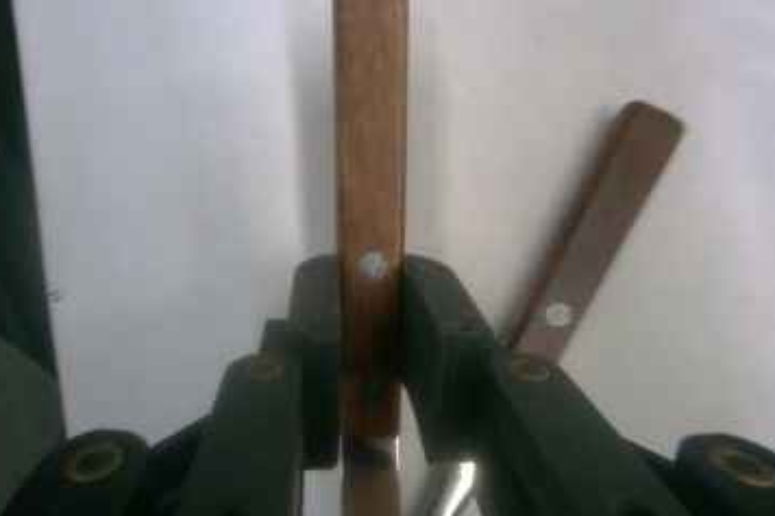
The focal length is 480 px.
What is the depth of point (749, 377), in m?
0.131
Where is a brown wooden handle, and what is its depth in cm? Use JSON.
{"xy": [647, 129], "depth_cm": 12.3}
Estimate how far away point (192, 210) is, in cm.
12.9
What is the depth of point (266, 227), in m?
0.130
